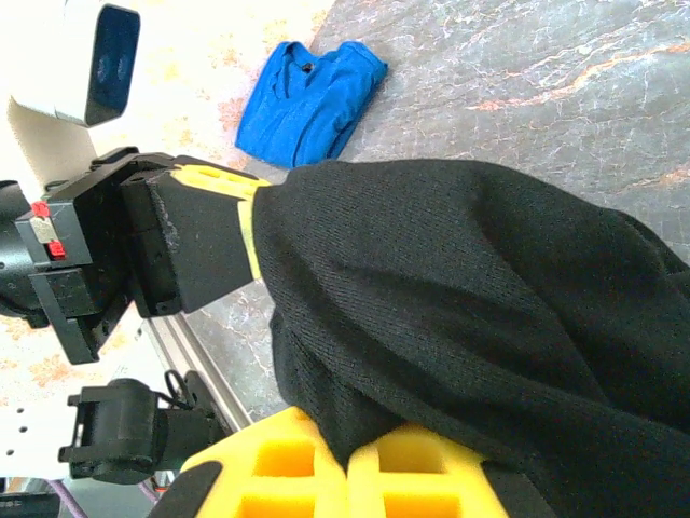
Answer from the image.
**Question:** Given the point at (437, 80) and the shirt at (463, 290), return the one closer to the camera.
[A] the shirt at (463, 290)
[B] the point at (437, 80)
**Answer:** A

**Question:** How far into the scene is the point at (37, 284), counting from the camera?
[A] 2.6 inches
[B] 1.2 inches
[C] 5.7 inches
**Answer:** C

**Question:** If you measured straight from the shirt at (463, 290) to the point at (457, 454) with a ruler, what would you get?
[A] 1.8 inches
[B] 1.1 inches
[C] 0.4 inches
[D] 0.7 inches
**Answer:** B

